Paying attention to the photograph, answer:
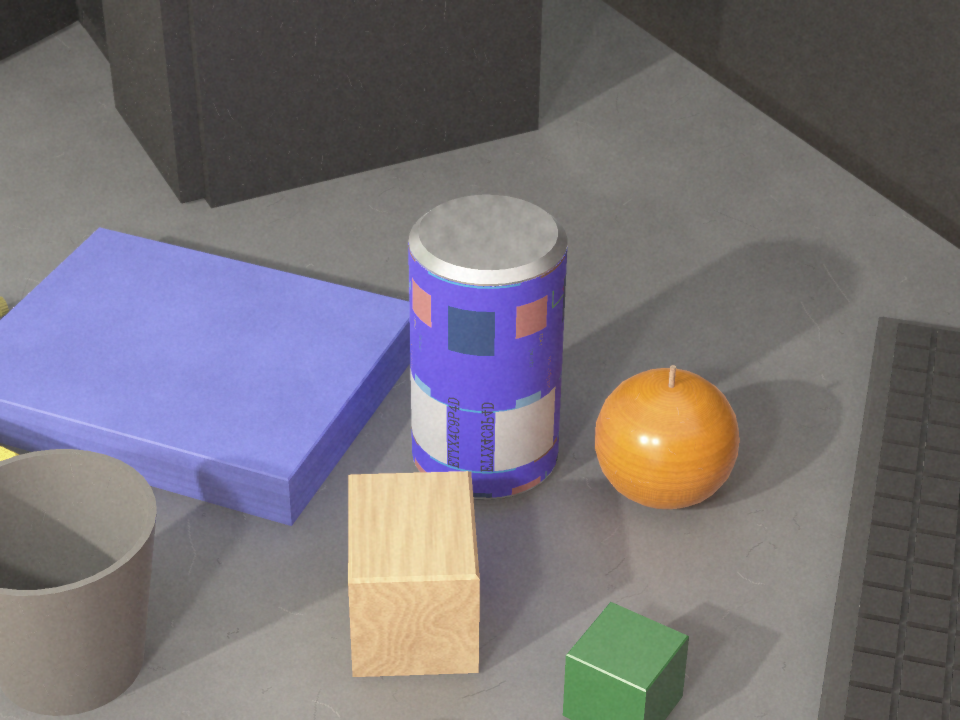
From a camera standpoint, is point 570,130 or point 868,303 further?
point 570,130

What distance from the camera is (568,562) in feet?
2.53

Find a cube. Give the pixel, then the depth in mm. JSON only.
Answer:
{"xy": [625, 669], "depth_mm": 674}

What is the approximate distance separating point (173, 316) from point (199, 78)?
150mm

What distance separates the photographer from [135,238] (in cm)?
92.0

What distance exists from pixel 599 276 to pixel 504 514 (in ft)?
0.63

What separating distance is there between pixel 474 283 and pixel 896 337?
25.0 centimetres

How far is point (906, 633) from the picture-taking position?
0.71 m

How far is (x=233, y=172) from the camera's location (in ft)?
3.24

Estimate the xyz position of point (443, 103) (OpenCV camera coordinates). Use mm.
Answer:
(-21, -145, 1026)

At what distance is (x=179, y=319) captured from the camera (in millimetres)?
864

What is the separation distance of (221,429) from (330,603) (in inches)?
3.91

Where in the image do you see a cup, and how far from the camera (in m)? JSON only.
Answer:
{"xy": [62, 544], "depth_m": 0.726}

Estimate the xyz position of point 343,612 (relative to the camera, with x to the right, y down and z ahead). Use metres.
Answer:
(-0.056, 0.104, 0.745)

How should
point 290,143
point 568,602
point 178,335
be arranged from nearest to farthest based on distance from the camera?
point 568,602 < point 178,335 < point 290,143

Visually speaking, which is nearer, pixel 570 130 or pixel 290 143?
pixel 290 143

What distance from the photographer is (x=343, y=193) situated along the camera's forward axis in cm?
100.8

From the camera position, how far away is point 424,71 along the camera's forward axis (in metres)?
1.01

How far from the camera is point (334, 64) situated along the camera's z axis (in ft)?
3.21
